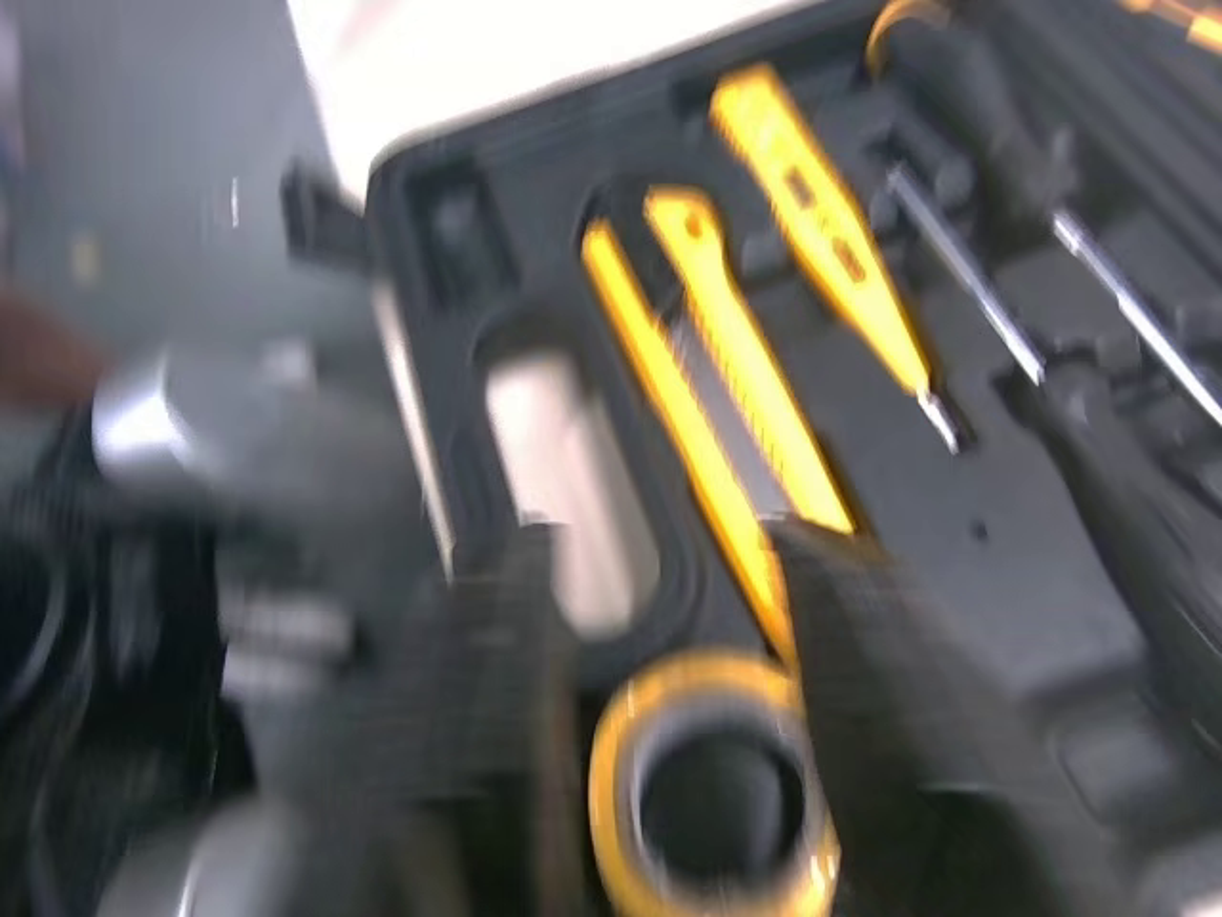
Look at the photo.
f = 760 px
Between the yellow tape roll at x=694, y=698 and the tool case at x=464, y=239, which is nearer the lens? It's the yellow tape roll.
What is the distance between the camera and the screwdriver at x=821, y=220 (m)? Roughly 0.190 meters from the viewpoint.
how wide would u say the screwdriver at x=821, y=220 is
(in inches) Roughly 0.7 inches.
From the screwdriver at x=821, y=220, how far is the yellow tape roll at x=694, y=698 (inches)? ~4.8 inches
